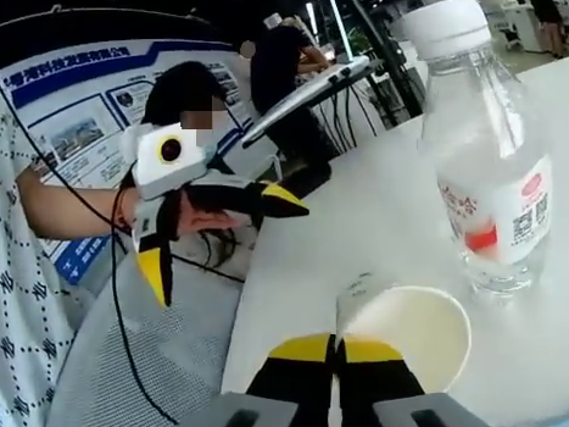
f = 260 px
1. What's the z-distance of the spot at x=371, y=37 from the camera? Roughly is fine. Say it as you would aloud.
Seventeen inches.
2. What is the true 3D distance from the spot at x=269, y=421 to the spot at x=447, y=197? Roughly is fine. Say it as you would aloud.
Four inches.
3. Is the spot at x=447, y=197 farther from the camera than the spot at x=123, y=282, or is it the other way around?
The spot at x=123, y=282.
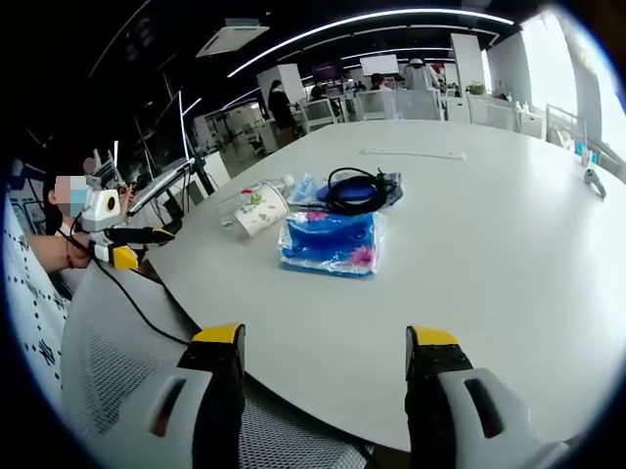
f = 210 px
4. What's the z-distance of the spot at x=454, y=225 from the camera? Roughly is fine. Say it as you would aloud.
Ten inches.
5. What is the true 3D distance from the spot at x=162, y=238 to the spot at x=256, y=104? Roughly is fine. Say it as you would aloud.
Two hundred thirty-one inches.
6. Is the spot at x=256, y=104 farther from the camera than the spot at x=300, y=222, or is it the other way around?
The spot at x=256, y=104.
